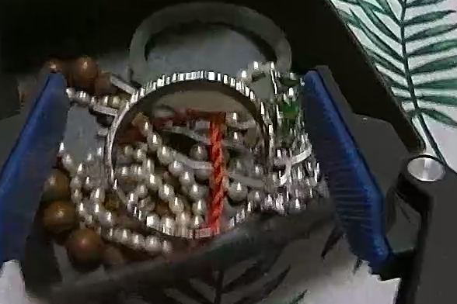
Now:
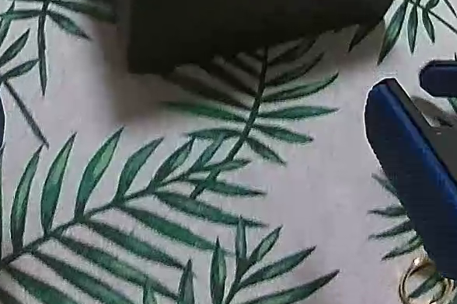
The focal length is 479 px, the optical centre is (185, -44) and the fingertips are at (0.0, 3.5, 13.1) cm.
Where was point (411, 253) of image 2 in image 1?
out of view
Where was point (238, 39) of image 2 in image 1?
[185, 275]
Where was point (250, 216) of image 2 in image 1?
out of view
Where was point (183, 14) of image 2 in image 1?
[113, 284]
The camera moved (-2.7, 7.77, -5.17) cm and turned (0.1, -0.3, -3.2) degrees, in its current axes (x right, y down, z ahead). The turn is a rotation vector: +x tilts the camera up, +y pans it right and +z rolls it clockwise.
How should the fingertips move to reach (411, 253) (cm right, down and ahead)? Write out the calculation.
In image 1: out of view, so can't triangulate
Depth by eye ≈ 13.3 cm
Right of the camera ≈ 8.1 cm
Down from the camera ≈ 10.7 cm
Offset = (right, down, depth) - fingertips = (8.1, 10.7, 13.3) - (0.0, 3.5, 13.1) = (8.1, 7.2, 0.2) cm
Between the fingers? no
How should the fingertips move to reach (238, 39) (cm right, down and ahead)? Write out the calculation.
In image 1: (185, 275)
Lens distortion: too large to triangulate
Depth by eye ≈ 19.0 cm
Right of the camera = (x - centre x) × depth / focal length = (238 - 185) × 19.0 / 479 = 2.1 cm
Down from the camera = (y - centre y) × depth / focal length = (39 - (-44)) × 19.0 / 479 = 3.3 cm
Offset = (right, down, depth) - fingertips = (2.1, 3.3, 19.0) - (0.0, 3.5, 13.1) = (2.1, -0.2, 5.9) cm
Between the fingers? no
